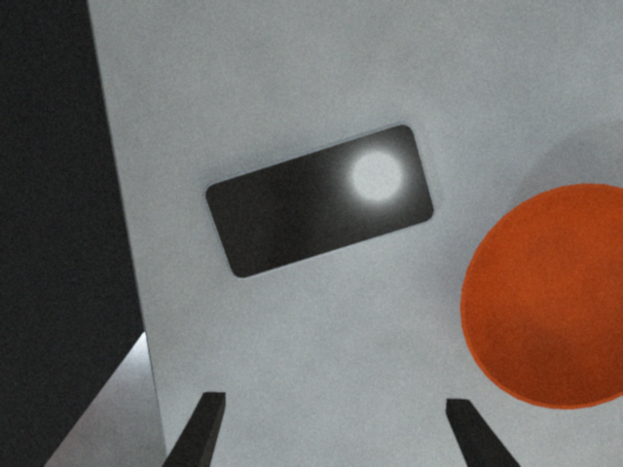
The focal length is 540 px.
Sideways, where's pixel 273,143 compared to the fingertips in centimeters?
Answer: 3.2 to the left
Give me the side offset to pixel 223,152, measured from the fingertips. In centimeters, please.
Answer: 6.6 to the left
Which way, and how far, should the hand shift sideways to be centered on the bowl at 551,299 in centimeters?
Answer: 16.7 to the right
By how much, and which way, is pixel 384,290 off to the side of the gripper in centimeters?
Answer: 4.7 to the right
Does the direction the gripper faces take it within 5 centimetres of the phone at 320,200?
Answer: Yes
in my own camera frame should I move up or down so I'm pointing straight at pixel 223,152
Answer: up
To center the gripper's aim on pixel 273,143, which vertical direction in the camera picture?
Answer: up
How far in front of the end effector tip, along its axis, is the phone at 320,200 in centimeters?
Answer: 22.5
